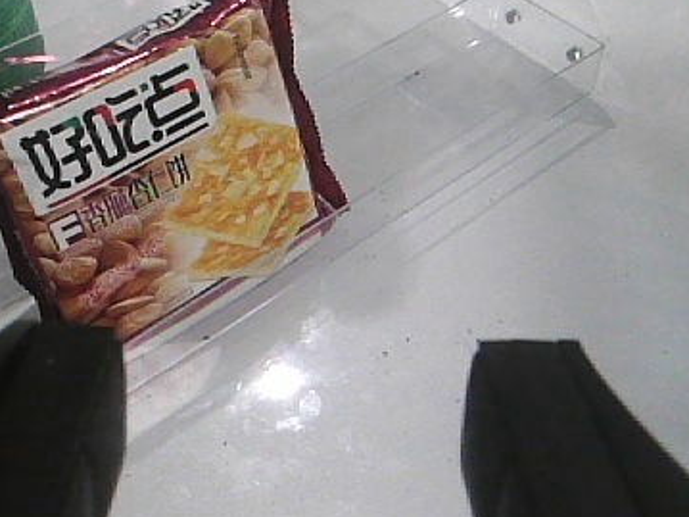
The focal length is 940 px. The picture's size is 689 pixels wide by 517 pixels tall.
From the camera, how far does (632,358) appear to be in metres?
0.408

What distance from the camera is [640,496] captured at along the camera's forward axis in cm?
8.8

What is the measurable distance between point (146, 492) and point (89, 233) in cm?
10.3

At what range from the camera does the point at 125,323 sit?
1.227 feet

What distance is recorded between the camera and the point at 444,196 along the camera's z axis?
46.6 cm

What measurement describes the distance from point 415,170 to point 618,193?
0.100 meters

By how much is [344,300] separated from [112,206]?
0.123 meters

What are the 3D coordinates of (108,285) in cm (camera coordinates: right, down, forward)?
(-9.1, 1.0, 36.1)

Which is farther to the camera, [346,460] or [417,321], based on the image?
[417,321]

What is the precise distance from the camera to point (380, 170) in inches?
18.78

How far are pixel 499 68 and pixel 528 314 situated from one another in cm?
16.9

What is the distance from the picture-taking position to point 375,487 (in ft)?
1.220

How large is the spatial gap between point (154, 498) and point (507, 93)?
0.284 meters

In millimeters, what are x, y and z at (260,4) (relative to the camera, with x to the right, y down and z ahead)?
(-33, -99, 361)

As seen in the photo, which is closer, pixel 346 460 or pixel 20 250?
pixel 20 250

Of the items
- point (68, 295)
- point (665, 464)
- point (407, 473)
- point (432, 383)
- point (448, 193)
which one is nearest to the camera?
point (665, 464)

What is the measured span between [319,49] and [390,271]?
6.61 inches

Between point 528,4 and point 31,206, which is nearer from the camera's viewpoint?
point 31,206

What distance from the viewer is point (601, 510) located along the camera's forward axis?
0.086 metres

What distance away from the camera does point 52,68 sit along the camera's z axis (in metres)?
0.350

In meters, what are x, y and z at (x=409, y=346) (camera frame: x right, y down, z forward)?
(0.028, 0.038, 0.411)

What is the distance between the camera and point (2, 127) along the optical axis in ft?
1.034

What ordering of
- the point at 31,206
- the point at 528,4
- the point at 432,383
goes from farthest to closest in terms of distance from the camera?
the point at 528,4
the point at 432,383
the point at 31,206
